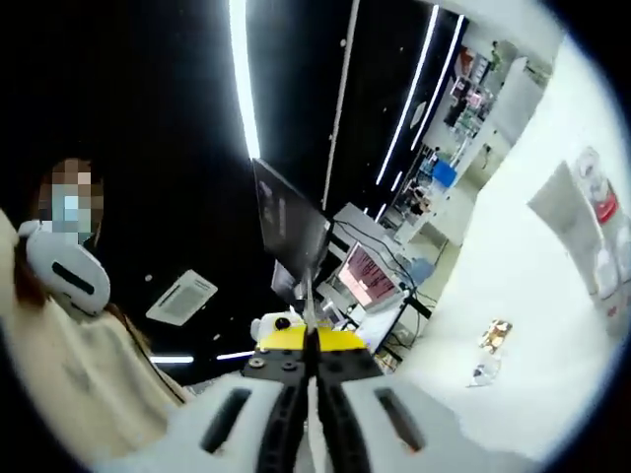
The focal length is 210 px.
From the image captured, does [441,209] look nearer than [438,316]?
No

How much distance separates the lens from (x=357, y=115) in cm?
313.0

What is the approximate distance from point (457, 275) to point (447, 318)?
0.207 m

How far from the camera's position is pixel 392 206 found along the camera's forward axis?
5.735 metres

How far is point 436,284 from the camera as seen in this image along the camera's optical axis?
8.676 feet

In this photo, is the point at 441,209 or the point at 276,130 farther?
the point at 441,209

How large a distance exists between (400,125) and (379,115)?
0.974m

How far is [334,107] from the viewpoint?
258.4 centimetres

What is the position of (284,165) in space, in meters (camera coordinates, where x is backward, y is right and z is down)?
(-2.771, -0.415, -0.995)

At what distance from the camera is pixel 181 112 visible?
127.3 centimetres

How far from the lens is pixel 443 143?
4.354 metres

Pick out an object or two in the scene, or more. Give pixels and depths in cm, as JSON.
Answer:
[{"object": "lit monitor", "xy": [370, 276], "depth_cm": 70.3}]

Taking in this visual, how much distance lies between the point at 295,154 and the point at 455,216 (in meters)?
2.410

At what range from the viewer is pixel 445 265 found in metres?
2.803

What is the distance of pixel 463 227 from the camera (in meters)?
2.303

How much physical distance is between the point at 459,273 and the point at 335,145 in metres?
3.104

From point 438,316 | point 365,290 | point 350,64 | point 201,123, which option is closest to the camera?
point 438,316

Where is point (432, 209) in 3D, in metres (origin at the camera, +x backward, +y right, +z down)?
(-2.773, 1.805, -0.404)
